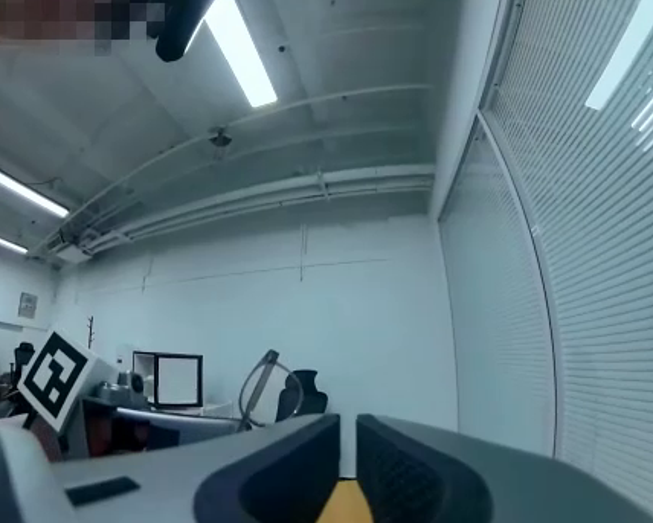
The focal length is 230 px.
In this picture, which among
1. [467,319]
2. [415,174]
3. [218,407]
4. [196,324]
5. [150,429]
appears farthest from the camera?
[196,324]

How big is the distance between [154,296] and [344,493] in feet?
11.139

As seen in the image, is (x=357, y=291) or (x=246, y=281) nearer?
(x=357, y=291)

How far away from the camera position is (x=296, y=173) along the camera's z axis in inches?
101.94

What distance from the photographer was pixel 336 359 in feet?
6.330

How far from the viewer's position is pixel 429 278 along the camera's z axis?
78.00 inches

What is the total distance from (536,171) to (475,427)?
1.416 meters

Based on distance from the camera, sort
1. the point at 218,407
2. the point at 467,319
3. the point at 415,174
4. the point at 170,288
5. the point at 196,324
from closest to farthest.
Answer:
the point at 467,319 → the point at 218,407 → the point at 415,174 → the point at 196,324 → the point at 170,288

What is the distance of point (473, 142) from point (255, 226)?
2406mm

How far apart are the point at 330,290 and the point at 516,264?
165.2 centimetres

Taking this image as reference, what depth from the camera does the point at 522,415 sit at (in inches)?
23.52

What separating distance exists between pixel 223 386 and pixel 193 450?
8.458ft

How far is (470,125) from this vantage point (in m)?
1.039

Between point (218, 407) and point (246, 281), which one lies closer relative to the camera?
point (218, 407)

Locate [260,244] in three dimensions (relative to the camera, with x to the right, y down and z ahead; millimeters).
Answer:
(-773, -205, 2682)

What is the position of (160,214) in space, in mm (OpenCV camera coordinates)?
(-1998, -626, 2530)

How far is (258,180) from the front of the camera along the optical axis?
2754 millimetres

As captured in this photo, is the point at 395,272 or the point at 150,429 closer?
the point at 150,429

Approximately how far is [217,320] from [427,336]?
7.206 feet

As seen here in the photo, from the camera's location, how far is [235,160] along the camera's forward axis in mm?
2828

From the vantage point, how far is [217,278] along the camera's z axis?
265.7 centimetres

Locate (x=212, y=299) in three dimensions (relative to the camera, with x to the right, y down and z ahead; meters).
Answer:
(-1.337, 0.414, 2.551)

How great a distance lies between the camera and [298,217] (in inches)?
106.26
